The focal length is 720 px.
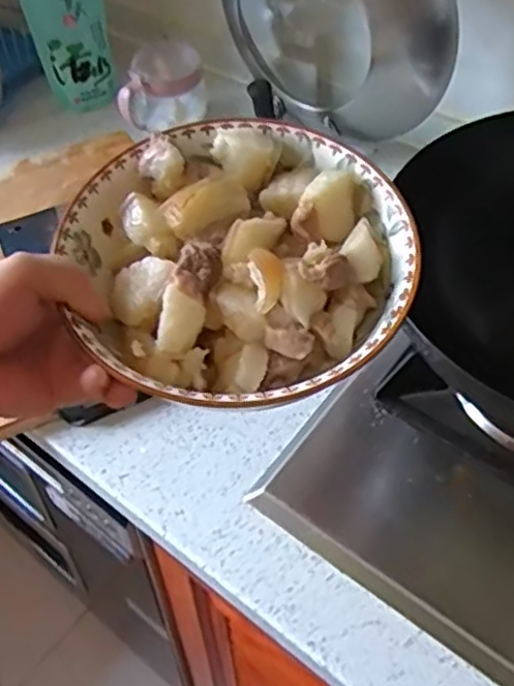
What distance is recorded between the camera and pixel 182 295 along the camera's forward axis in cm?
33.7

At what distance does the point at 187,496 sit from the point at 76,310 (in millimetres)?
310

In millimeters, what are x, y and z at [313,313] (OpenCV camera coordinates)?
(26, -15, 345)

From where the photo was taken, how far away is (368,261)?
14.30 inches

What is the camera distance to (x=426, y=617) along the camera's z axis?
21.68 inches

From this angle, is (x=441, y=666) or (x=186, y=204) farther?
(x=441, y=666)

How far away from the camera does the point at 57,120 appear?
99.9cm

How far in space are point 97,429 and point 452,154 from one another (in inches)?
15.34

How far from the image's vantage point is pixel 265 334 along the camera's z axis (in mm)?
341

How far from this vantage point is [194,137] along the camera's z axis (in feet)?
1.311

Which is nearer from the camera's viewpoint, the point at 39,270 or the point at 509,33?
the point at 39,270

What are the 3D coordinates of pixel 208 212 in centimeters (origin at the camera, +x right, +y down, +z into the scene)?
(-2.6, -6.9, 37.3)

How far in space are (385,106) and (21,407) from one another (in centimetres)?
60.1

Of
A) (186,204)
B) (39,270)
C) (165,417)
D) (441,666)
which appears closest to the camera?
(39,270)

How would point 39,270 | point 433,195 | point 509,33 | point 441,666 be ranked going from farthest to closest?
point 509,33 > point 433,195 > point 441,666 > point 39,270

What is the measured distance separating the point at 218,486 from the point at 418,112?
46.6 centimetres

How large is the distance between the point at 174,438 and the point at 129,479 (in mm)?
52

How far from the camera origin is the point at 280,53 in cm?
96.6

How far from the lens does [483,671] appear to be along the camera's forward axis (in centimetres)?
53.2

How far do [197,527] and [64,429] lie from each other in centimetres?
15.5

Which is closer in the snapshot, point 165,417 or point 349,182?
point 349,182

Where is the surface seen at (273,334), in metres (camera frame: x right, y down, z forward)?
(0.007, -0.005, 0.340)

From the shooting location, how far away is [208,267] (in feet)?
1.146
